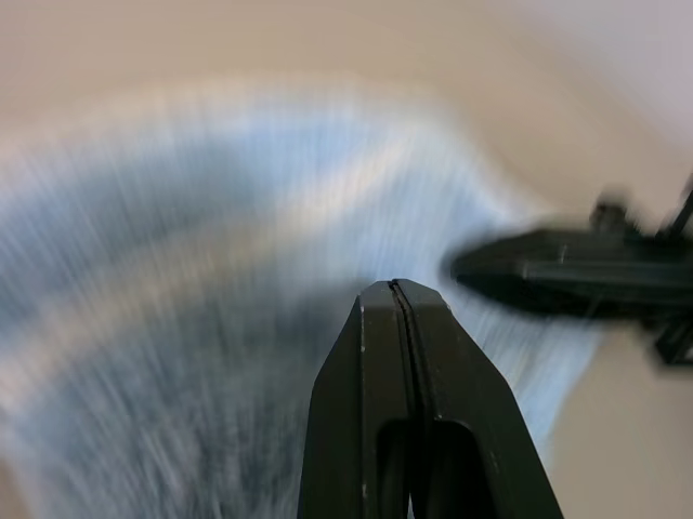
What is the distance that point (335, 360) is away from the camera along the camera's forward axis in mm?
70

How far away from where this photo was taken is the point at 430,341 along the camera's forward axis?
2.73 inches

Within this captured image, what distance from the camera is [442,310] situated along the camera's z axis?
0.077 metres

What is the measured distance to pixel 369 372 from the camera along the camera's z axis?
0.063 meters

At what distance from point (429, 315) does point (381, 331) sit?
1.0 cm

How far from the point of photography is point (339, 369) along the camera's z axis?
0.068 metres

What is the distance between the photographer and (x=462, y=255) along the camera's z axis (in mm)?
149

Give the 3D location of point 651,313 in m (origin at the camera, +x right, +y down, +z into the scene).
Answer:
(0.098, 0.017, 0.137)

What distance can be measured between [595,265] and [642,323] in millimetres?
30

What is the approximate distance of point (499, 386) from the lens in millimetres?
64

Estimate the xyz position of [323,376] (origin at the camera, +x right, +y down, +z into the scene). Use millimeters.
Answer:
(-4, 18, 67)

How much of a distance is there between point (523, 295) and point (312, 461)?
105mm

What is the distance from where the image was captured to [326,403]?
0.204ft

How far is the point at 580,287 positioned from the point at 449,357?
3.45 inches

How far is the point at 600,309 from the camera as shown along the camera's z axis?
0.446 ft

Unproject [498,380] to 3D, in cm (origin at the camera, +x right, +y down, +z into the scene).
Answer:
(2.3, 1.8, 6.5)
